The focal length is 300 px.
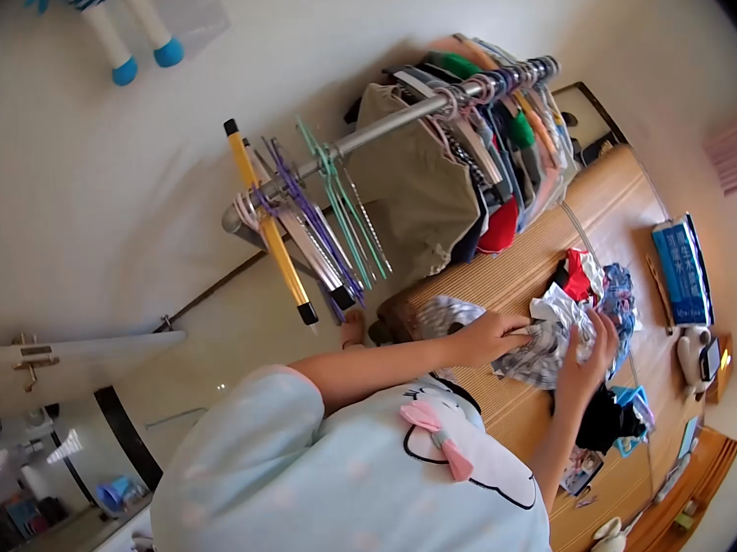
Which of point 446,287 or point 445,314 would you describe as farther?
point 446,287

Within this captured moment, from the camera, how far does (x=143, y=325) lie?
1.08m

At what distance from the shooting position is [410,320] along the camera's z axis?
2.831 ft

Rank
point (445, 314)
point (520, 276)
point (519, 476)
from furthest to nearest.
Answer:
1. point (520, 276)
2. point (445, 314)
3. point (519, 476)

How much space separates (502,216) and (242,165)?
1.781 ft

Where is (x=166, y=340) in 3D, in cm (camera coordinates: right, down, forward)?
(-92.0, 29.5, 112.2)

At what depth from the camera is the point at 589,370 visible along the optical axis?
0.29 meters

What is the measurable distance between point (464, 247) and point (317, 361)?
47.0 centimetres

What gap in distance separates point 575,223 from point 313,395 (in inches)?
40.79

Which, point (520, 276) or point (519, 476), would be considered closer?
point (519, 476)

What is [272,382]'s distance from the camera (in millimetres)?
263

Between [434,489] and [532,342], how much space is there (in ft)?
0.88

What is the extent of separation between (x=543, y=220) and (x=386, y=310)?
0.64 metres

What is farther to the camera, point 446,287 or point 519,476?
point 446,287

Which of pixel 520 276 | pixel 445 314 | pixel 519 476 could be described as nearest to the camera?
pixel 519 476

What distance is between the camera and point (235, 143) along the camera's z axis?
443mm

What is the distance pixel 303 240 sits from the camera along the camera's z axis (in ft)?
1.54

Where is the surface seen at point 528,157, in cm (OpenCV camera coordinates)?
(34.1, -25.2, 53.6)

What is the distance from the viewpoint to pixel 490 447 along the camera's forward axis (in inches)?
9.44

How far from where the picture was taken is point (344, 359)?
1.188 feet

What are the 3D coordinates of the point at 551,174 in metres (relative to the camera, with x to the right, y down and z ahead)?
(0.401, -0.221, 0.537)

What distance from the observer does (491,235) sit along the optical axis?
0.66 m

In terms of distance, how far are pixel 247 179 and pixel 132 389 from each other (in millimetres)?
1674
